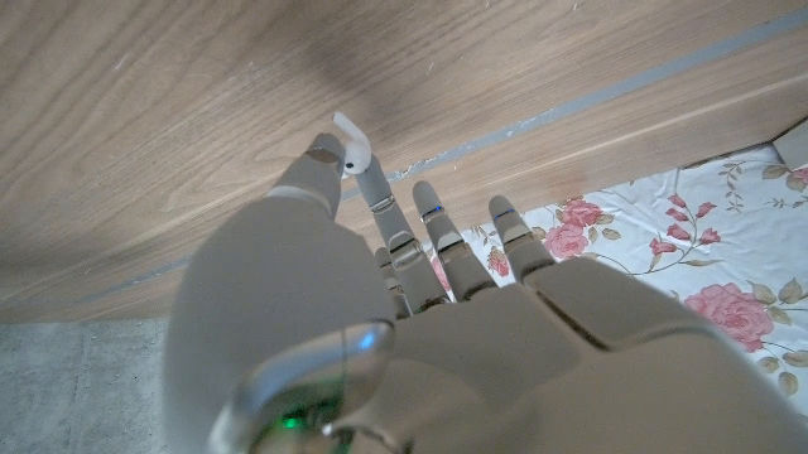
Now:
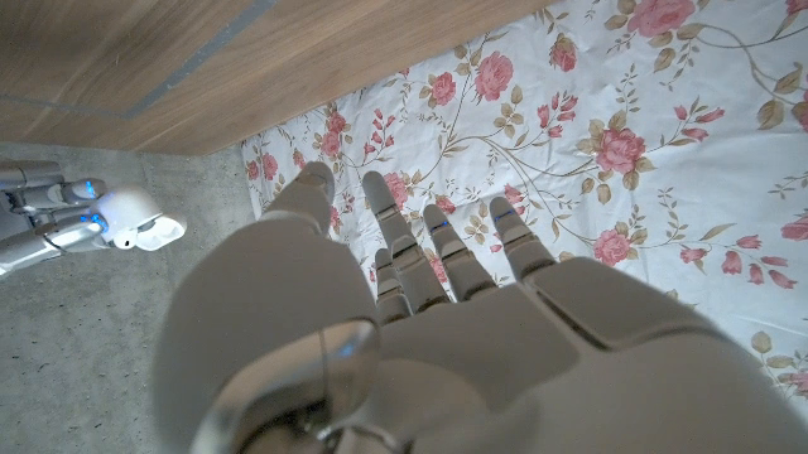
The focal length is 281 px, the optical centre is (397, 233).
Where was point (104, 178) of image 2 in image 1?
[28, 357]
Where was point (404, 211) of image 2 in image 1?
hidden
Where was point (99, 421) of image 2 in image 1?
out of view
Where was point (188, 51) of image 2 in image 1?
[163, 262]
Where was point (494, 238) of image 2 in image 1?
hidden
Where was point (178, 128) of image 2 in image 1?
[136, 303]
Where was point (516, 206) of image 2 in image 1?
hidden
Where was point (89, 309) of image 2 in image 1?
out of view
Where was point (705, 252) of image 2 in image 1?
out of view
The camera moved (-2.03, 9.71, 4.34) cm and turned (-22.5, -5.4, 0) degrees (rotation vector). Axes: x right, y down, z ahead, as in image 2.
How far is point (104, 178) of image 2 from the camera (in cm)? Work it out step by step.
Same point in image 1: (28, 357)
Lens distortion: small, but non-square pixels can throw off triangulation
Depth ≈ 64.2 cm
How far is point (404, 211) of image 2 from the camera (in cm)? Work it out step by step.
Same point in image 1: hidden, so can't triangulate
Depth ≈ 59.6 cm
